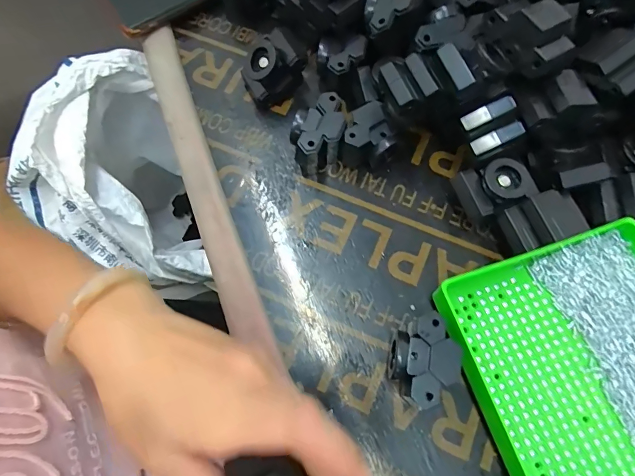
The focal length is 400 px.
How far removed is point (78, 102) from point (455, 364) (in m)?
0.449

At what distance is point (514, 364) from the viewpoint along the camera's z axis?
27.6cm

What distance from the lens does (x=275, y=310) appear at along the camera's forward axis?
0.304m

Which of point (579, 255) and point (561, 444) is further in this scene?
point (579, 255)

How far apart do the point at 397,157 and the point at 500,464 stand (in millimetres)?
238

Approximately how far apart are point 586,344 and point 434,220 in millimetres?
135

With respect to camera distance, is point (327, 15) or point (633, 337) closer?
point (633, 337)

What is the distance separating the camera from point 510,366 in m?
0.276

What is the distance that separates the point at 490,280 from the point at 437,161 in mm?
110

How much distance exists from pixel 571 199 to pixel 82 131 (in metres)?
0.473

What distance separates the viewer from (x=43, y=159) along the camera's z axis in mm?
440

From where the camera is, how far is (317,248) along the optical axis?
1.045 feet

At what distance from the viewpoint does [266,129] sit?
14.03 inches

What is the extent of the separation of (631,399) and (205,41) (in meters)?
0.450

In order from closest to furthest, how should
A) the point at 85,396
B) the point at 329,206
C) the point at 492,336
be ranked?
the point at 85,396 < the point at 492,336 < the point at 329,206

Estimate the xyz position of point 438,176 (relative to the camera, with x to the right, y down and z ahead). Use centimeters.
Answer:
(10.2, -5.2, 33.9)

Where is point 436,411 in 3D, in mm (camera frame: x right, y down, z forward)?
(82, 120, 278)

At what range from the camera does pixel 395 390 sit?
0.926 feet

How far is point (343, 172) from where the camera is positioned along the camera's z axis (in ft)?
1.115

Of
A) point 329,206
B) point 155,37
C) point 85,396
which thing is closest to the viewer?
point 85,396

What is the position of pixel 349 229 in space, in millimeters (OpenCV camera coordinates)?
(26, -7, 324)

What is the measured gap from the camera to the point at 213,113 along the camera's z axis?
1.178ft

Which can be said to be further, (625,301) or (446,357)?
(625,301)
